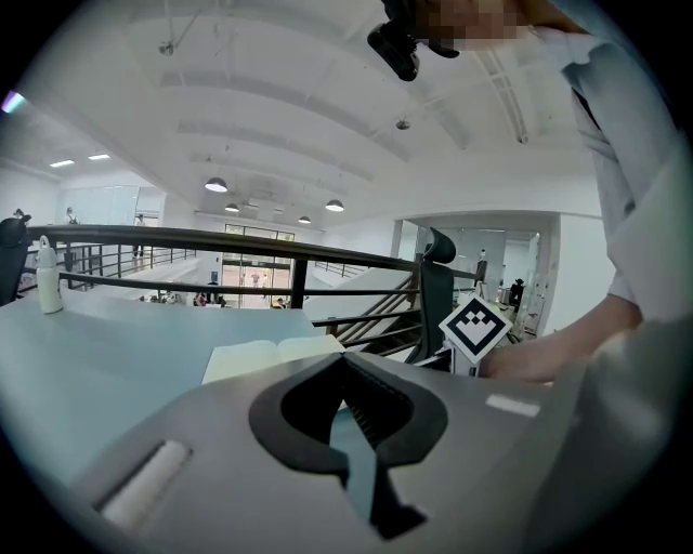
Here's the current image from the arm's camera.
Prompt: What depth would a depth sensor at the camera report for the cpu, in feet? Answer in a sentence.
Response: The camera can't see the cpu from here.

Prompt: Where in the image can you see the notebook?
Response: 271,352

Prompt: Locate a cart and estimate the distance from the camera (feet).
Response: I can't find the cart in this picture.

